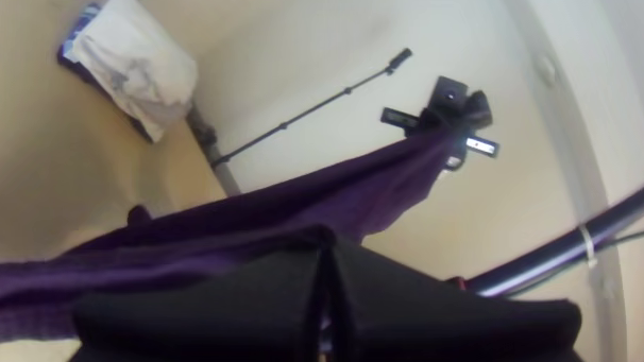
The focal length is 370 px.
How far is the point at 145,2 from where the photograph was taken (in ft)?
3.922

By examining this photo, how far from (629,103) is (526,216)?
91.7 centimetres

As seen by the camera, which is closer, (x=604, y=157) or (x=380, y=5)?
(x=604, y=157)

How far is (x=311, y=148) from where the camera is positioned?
206.9cm

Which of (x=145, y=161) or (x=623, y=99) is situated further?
(x=623, y=99)

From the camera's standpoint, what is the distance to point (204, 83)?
2058 mm

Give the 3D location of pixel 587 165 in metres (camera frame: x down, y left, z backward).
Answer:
(-0.054, -1.415, -1.589)

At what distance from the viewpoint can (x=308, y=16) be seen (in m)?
1.866

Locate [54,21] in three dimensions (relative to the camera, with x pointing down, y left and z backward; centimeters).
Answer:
(-34.0, 60.1, -59.9)

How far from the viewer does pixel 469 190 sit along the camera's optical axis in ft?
6.504

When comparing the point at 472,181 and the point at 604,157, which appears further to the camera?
the point at 472,181

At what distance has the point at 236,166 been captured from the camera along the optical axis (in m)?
2.171

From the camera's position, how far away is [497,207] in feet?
6.490

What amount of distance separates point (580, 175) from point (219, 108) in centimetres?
217.8

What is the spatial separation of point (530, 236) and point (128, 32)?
225.3cm

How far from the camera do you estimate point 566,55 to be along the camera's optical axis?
53.10 inches

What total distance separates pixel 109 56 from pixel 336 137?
150.5 centimetres

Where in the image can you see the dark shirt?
[265,211]
